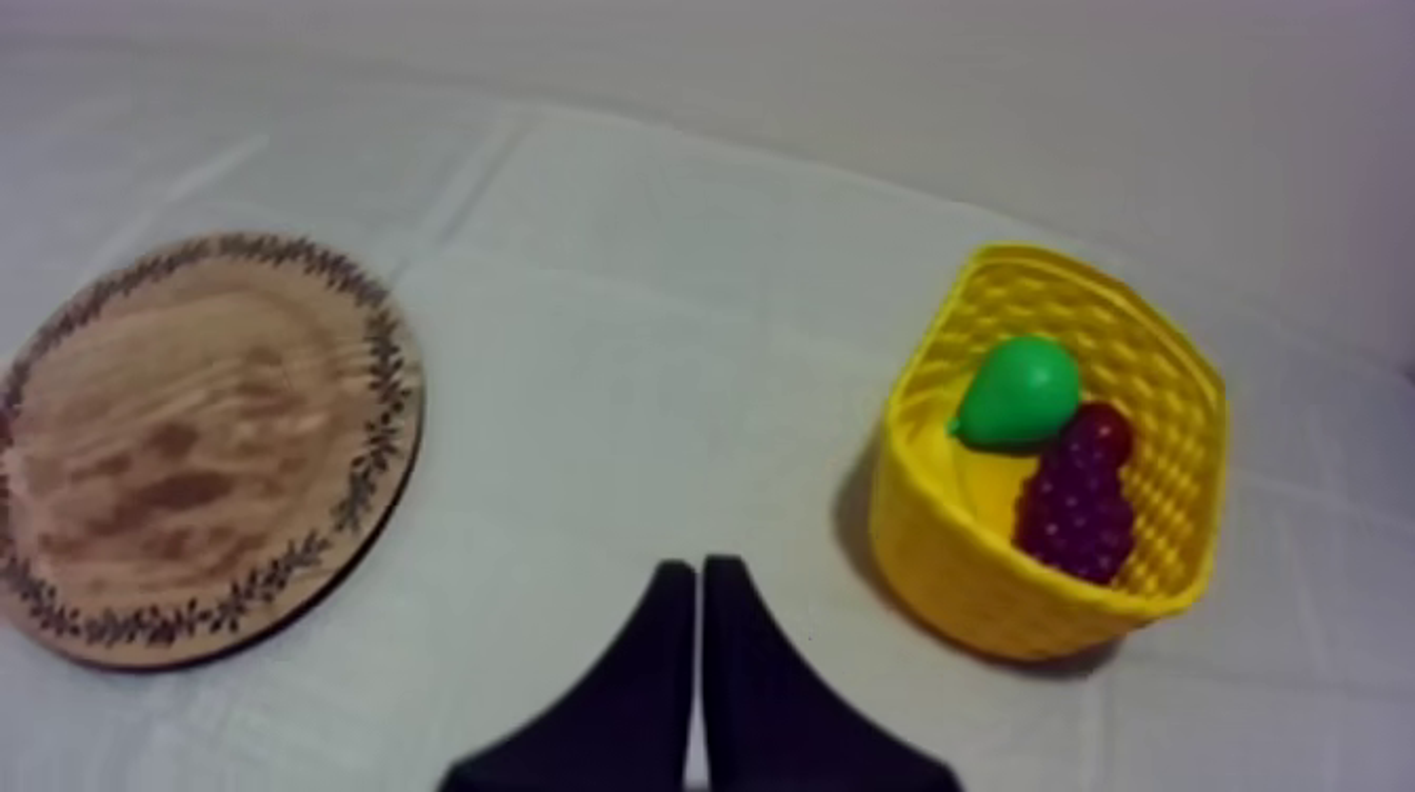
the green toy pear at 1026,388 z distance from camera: 44.8 centimetres
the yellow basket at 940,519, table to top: 10.3 centimetres
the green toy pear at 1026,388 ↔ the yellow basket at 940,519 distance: 15.6 centimetres
